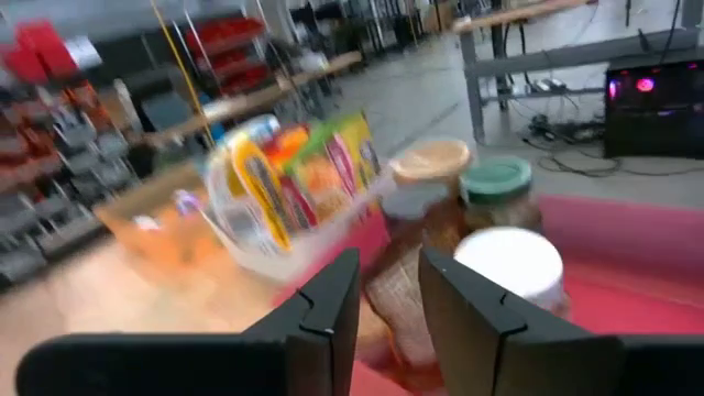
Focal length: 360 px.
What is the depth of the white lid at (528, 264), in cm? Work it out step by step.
Real size ≈ 4.3 cm
Edges: (470, 235), (562, 281)
Apparent size = sqrt((562 - 470)^2 + (281 - 235)^2) = 103 px
Distance from the camera = focal length * real size / apparent size = 360 * 4.3 / 103 = 15.0 cm
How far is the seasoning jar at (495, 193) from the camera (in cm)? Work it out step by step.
Real size ≈ 4.2 cm
Edges: (462, 193), (530, 193)
Apparent size = 530 - 462 = 68 px
Distance from the camera = focal length * real size / apparent size = 360 * 4.2 / 68 = 22.2 cm
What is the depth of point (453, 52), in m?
5.667
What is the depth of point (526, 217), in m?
0.231
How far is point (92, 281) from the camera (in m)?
0.503
